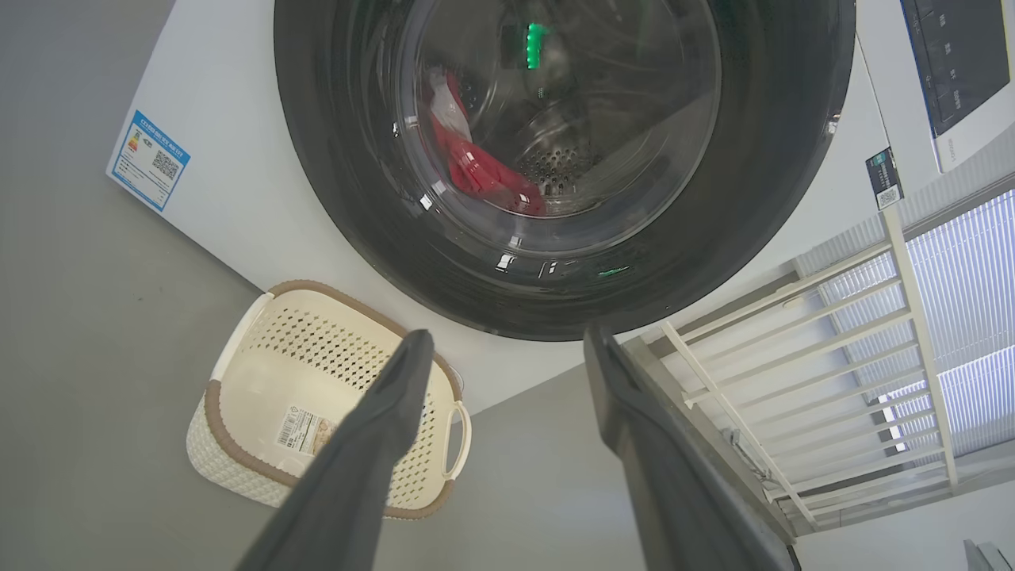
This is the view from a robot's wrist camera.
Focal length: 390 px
To grasp the small blue label at pixel (153, 159), the gripper must open about 7 centimetres.
From the basket at pixel (312, 343) to the small blue label at pixel (153, 159) it is 29 centimetres.
